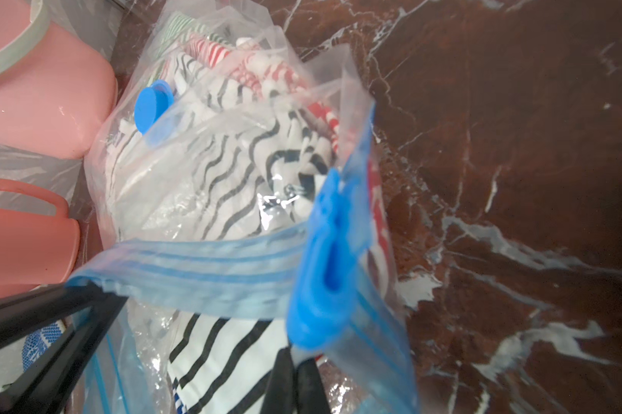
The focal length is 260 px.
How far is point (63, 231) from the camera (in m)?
0.375
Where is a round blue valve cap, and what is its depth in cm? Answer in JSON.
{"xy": [154, 99], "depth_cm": 22.2}
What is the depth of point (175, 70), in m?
0.249
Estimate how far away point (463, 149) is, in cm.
12.6
